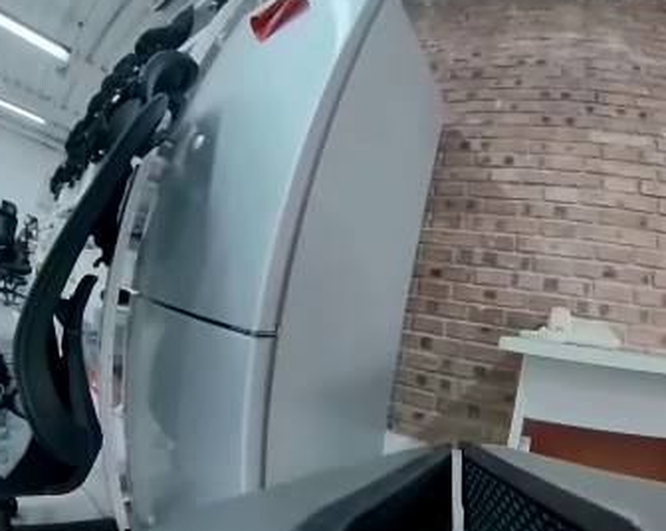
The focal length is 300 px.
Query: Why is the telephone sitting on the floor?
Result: The telephone isn't on the floor; it's on top of a pale table or desk by the wall.
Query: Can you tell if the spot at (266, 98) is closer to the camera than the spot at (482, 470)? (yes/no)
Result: no
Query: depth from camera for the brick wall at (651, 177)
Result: roughly 54.3cm
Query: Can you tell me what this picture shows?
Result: It shows a tilted view of a room with a large silver refrigerator, black office chairs on the left, and a brick wall behind a pale desk on the right.
